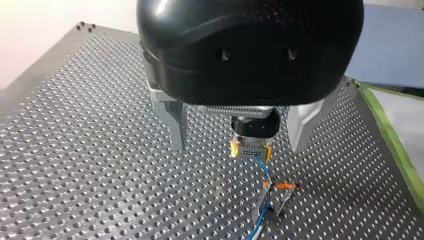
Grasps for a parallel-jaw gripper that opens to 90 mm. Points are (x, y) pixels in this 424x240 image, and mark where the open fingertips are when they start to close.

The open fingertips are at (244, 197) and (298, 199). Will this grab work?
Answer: Yes

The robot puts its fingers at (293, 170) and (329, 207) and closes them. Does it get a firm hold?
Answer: No

